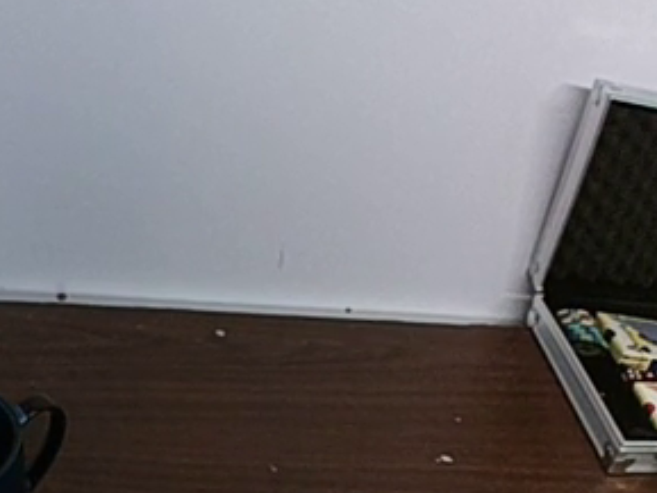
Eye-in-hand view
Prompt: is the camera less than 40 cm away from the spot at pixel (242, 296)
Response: No.

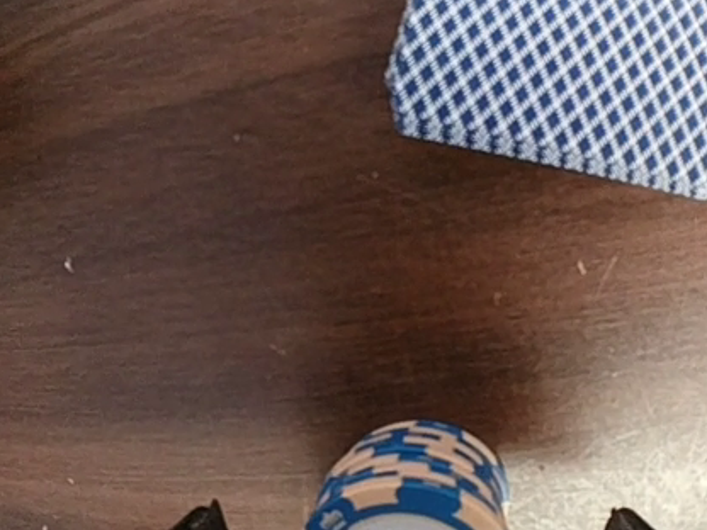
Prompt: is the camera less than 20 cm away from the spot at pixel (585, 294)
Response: Yes.

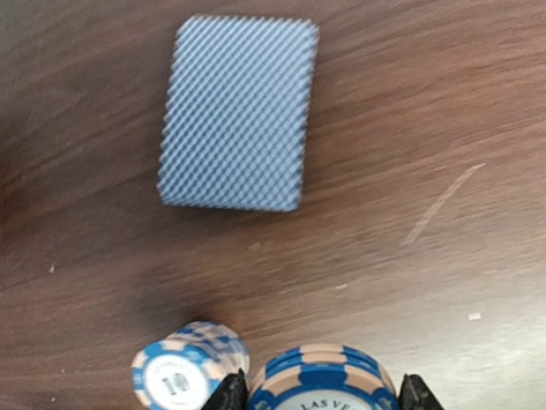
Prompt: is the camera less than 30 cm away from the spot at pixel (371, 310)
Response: Yes.

